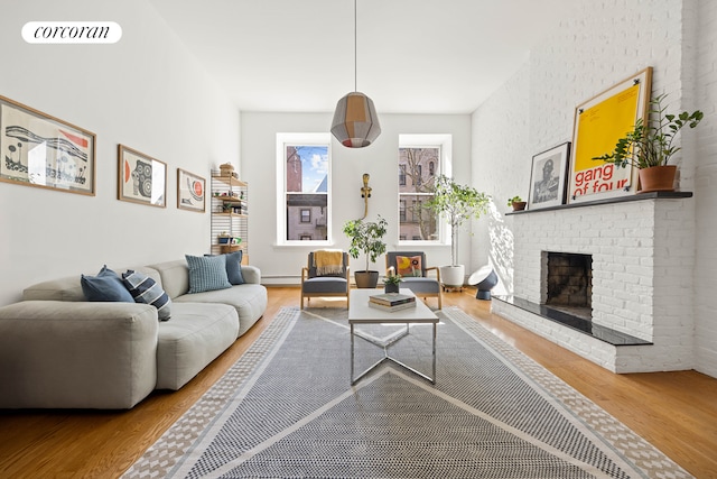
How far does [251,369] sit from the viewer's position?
8.10 feet

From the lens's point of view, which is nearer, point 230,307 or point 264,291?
point 230,307

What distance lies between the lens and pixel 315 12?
344cm

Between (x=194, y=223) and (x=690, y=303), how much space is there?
5156 mm

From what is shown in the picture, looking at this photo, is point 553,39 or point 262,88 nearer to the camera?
point 553,39

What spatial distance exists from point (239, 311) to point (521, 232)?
136 inches

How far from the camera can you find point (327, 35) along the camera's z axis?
12.5 feet

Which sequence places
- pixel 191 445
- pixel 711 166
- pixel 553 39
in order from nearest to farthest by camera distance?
pixel 191 445
pixel 711 166
pixel 553 39

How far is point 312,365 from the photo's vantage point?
254 centimetres

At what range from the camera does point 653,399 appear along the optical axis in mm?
2002

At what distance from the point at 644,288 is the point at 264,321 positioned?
3.62 metres

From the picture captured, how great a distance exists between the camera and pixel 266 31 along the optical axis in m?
3.75

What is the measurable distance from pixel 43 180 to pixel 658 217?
436 centimetres

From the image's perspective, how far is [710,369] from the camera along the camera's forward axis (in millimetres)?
2285

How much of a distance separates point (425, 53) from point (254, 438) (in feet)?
14.9

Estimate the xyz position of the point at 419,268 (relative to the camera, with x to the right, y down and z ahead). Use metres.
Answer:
(0.93, 0.44, 4.88)

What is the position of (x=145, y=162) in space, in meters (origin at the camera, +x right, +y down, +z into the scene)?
(-2.17, -0.79, 3.26)

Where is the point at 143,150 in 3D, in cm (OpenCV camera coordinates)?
(-219, -90, 327)

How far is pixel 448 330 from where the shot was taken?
3406 millimetres

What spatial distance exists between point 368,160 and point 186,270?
3896 mm

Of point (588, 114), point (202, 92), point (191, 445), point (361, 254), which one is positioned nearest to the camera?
point (191, 445)

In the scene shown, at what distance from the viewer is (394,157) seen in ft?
20.5

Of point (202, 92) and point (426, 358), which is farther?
point (202, 92)
